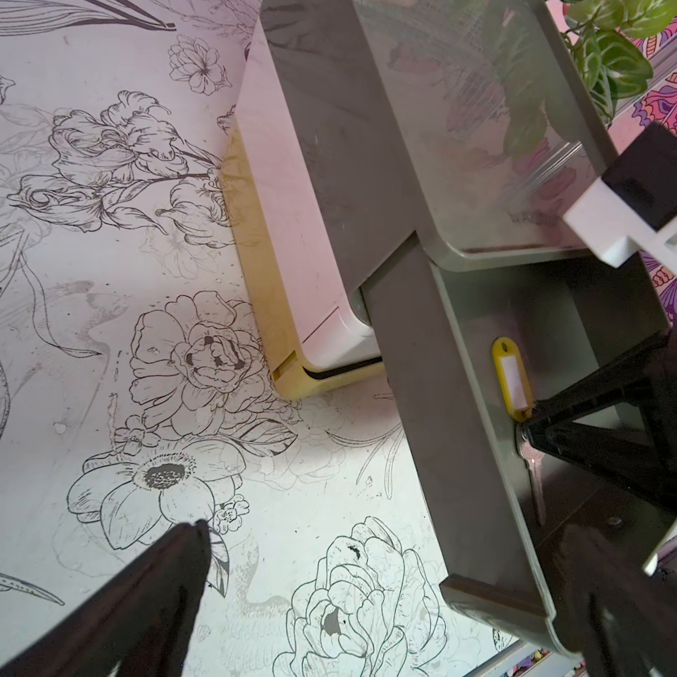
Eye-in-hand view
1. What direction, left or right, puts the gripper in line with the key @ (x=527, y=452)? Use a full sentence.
From the hand's current position, the key @ (x=527, y=452) is to the right.
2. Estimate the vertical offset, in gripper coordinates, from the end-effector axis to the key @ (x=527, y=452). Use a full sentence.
For the arm to point straight at the key @ (x=527, y=452), its up/down shift in the gripper's frame is 0.062 m down.
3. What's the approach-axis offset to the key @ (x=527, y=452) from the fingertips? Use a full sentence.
Only counting the approach direction, the key @ (x=527, y=452) is forward of the fingertip plane by 0.097 m.
